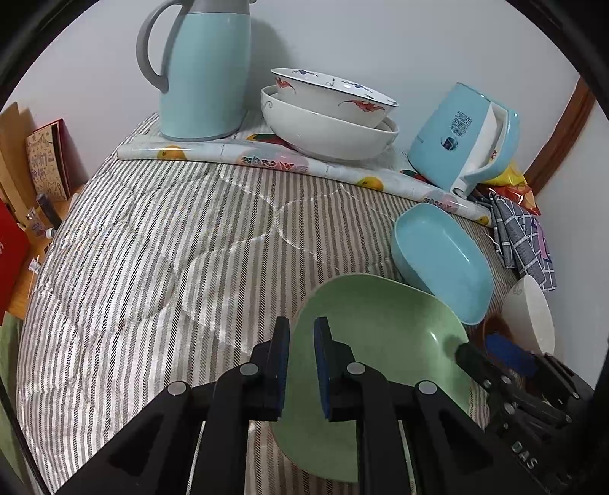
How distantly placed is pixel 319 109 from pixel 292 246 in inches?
6.21

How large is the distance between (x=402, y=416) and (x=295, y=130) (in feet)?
0.871

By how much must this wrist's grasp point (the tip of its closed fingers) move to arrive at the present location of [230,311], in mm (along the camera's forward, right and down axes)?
(34, -51, -1)

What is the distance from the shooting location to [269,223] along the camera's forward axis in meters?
0.218

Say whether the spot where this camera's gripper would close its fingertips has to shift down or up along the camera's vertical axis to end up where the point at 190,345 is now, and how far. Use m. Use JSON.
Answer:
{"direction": "down", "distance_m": 0.021}

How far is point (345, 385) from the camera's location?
0.072 m

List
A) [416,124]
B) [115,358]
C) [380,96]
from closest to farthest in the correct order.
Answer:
[115,358] < [380,96] < [416,124]

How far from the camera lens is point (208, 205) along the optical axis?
0.212 m

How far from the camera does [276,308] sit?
0.174 meters

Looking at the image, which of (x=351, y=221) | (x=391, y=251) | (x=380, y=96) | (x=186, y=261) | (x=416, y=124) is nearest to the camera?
(x=186, y=261)

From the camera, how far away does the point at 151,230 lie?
18.2 cm

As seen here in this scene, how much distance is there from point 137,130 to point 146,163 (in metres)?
0.118

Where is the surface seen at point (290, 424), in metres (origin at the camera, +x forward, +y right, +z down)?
(0.103, -0.005, 0.084)

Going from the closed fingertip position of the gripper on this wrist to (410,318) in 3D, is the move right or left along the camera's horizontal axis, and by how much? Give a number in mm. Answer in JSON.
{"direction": "right", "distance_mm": 80}

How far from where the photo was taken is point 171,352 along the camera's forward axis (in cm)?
13.6

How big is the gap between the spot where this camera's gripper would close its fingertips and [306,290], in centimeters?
6.0

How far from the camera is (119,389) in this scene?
108 mm

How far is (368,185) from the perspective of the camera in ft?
0.898

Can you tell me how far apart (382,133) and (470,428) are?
10.60 inches

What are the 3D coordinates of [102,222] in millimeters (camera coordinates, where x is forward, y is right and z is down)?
(171, -201, -43)

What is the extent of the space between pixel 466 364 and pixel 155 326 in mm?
224

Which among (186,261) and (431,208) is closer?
(186,261)

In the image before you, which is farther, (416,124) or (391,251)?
(416,124)

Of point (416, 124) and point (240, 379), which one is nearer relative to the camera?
point (240, 379)

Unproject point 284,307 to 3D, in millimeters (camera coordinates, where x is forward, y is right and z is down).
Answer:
(176, -13, 33)

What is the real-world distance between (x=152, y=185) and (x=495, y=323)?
1.349 ft

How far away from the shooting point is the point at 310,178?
0.268 meters
